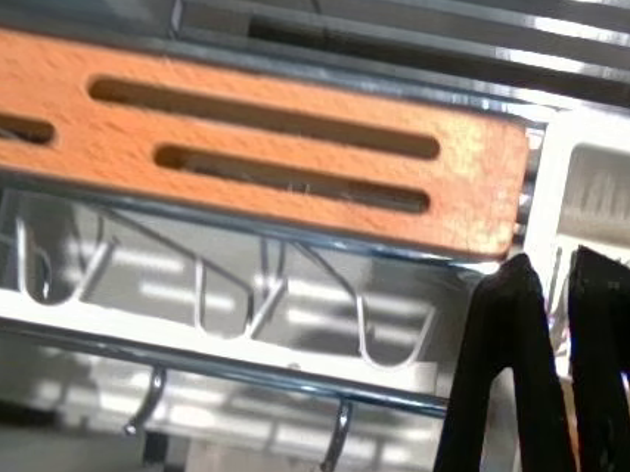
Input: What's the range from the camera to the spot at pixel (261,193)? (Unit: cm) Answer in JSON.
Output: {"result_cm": 29.3}
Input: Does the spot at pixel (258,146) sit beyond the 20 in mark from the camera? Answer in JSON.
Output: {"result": false}
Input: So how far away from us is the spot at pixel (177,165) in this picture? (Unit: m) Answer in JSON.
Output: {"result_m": 0.309}
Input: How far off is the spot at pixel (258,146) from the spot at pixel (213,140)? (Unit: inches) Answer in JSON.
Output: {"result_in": 0.6}
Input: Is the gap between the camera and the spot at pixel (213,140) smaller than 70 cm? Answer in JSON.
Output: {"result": true}
